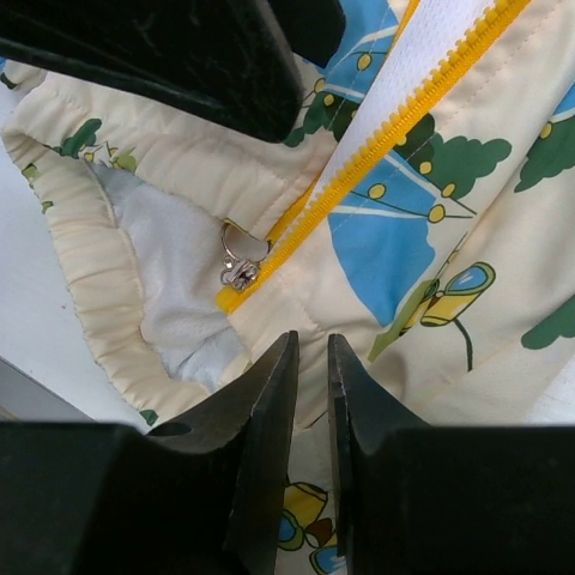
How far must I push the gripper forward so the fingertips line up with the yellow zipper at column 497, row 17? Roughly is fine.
~6cm
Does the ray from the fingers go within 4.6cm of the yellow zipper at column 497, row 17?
No
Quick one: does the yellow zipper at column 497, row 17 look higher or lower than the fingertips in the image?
Higher
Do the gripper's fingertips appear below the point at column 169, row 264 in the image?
Yes
